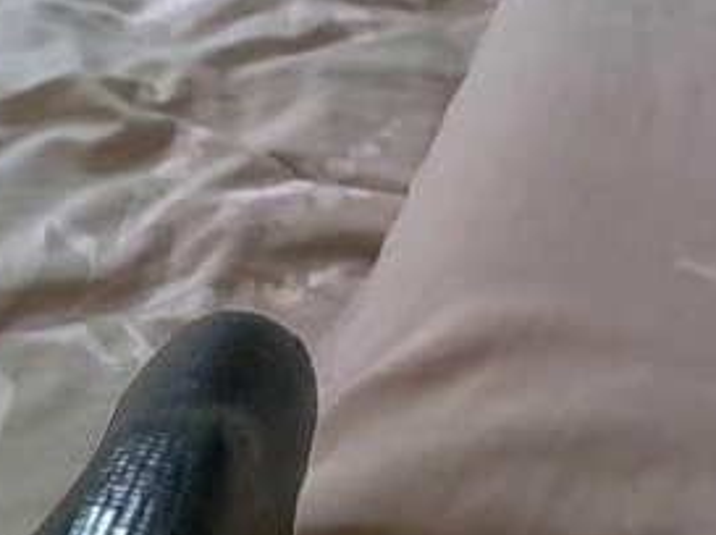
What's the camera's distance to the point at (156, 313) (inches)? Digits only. 17
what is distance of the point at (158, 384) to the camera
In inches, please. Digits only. 3
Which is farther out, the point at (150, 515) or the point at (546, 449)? point at (546, 449)
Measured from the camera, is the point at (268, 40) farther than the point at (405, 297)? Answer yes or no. yes
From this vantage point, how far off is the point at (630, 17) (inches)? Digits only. 14
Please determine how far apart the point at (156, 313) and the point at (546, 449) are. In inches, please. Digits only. 8
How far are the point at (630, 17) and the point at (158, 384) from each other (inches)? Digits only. 12
